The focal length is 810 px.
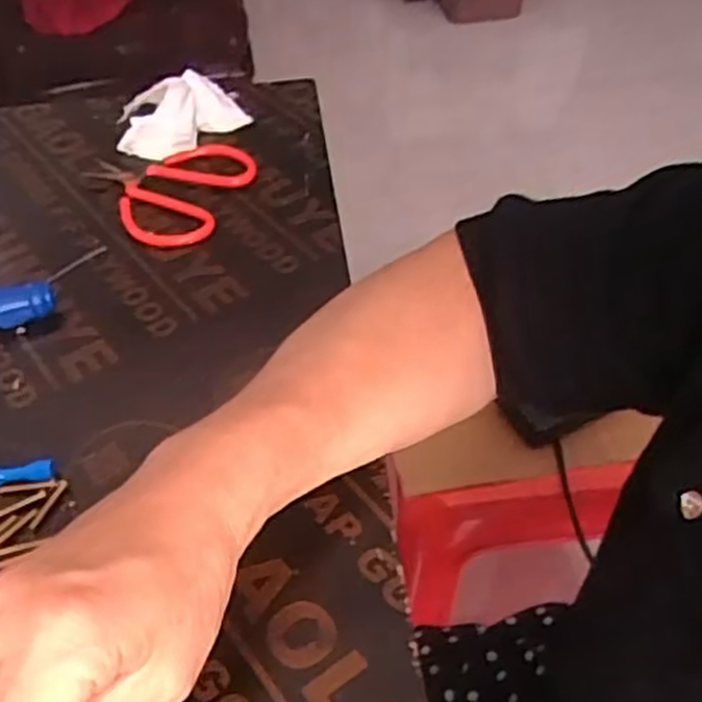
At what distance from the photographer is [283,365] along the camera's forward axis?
33.8cm

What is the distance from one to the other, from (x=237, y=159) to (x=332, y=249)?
11.2cm

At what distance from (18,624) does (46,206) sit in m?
0.374

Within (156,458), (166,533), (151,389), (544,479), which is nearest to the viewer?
(166,533)

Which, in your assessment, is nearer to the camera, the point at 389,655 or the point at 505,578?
the point at 389,655

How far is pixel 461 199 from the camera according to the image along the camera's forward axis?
7.102ft

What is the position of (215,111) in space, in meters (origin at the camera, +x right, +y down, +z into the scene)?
(-0.098, -0.169, 0.584)

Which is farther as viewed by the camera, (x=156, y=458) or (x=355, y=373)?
(x=355, y=373)

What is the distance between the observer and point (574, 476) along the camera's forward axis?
0.779m

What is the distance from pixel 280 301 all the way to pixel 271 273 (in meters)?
0.026

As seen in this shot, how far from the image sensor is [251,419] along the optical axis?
0.302 meters

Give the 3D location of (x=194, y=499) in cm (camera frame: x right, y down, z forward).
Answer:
(-5.4, 5.1, 27.2)

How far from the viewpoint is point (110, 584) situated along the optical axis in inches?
9.08

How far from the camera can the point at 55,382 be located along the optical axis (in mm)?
414

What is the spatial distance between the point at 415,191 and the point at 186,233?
1.672 m

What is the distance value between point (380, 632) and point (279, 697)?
0.047 metres

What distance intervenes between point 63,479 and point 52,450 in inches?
0.79

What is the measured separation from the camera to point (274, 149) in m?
0.566

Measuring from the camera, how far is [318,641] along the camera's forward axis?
1.026 feet

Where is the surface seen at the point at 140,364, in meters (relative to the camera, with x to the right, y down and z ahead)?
(-0.112, 0.007, 0.424)

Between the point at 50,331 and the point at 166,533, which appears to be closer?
the point at 166,533

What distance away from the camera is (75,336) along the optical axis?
43.8 centimetres

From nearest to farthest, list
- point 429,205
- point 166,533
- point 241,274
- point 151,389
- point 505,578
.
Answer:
point 166,533 < point 151,389 < point 241,274 < point 505,578 < point 429,205
